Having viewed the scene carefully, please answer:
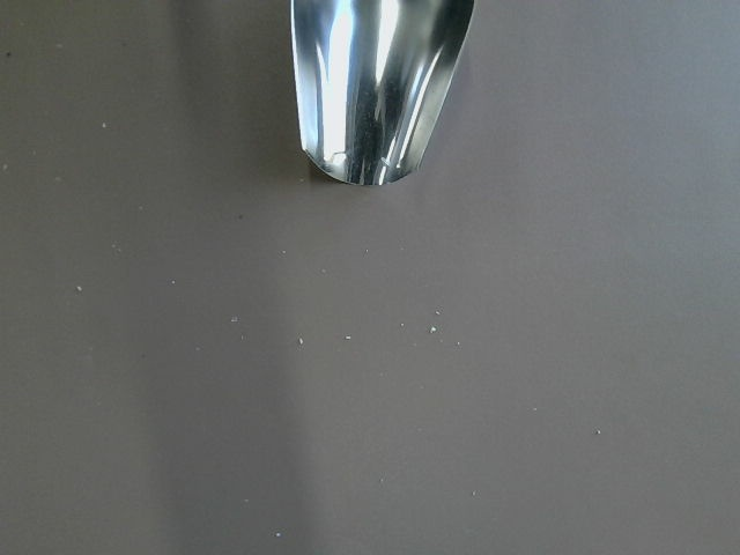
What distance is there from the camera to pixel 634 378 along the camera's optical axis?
1.084 ft

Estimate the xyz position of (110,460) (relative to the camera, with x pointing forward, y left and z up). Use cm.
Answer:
(33.0, 16.1, -11.5)

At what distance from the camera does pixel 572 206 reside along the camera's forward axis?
0.324 m

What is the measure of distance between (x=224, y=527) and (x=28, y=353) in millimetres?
162

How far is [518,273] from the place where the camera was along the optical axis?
0.326 meters

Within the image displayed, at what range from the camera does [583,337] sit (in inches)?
12.94

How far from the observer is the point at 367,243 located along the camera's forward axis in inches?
12.77

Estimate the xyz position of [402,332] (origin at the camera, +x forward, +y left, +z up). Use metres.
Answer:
(0.328, -0.019, -0.035)

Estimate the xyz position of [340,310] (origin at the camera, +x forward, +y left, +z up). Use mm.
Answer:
(326, 19, -21)

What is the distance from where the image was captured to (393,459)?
332 mm

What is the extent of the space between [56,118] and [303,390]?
22.1 cm

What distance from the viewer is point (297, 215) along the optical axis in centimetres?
32.3

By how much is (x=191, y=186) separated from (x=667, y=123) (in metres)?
0.289

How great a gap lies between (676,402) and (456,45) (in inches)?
9.94

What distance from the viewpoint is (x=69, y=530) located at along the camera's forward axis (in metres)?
0.333

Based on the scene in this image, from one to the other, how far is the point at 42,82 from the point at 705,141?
1.313ft

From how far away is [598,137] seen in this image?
322 mm

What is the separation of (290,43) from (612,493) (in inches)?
13.35
